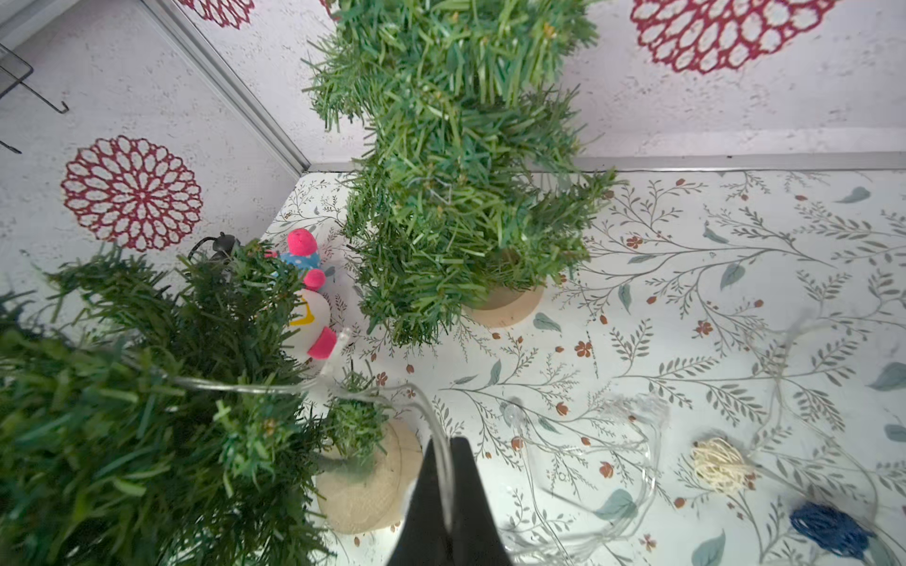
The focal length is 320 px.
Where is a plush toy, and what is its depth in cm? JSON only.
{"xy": [313, 340], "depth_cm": 40.7}
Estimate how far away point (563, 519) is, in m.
0.270
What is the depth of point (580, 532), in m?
0.262
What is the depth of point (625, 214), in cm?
38.2
